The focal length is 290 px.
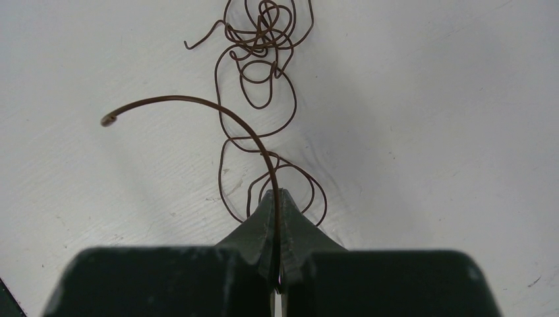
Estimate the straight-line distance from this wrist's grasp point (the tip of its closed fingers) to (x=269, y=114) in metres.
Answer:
0.098

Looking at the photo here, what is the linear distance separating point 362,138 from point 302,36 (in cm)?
9.3

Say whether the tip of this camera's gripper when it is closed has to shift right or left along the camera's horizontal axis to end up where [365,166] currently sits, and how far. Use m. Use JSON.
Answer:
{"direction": "right", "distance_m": 0.076}

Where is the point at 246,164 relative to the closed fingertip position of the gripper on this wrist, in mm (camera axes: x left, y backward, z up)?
(23, -88, 12)

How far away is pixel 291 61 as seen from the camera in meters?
0.227

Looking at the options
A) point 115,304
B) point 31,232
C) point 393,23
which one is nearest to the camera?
point 115,304

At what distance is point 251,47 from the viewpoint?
8.77 inches

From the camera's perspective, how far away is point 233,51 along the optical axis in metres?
0.227

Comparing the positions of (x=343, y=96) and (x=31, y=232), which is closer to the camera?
(x=343, y=96)

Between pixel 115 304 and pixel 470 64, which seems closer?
pixel 115 304

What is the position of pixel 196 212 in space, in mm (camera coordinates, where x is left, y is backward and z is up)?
(69, -244, -47)

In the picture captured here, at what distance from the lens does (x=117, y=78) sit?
0.235 m

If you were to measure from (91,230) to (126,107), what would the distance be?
4.50 inches

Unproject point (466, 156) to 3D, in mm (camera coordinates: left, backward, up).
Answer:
(-157, -229, 0)

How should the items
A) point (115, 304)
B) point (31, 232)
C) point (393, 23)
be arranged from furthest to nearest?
point (31, 232) > point (393, 23) > point (115, 304)

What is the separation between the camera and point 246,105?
0.762ft

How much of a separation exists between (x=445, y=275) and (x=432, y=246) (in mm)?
246

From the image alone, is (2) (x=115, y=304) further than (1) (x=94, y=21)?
No

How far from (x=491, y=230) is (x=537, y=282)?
0.062 m

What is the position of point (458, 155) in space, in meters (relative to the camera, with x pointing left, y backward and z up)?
(-0.151, -0.229, 0.001)

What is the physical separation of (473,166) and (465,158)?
0.033 feet

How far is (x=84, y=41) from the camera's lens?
23.4 centimetres

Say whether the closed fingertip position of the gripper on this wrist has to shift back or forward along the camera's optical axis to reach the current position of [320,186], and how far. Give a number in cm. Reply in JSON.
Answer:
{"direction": "forward", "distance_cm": 8.7}

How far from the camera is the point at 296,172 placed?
0.236 m

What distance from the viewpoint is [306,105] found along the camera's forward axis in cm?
23.0

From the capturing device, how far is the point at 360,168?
23.3 cm

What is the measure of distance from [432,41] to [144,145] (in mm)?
251
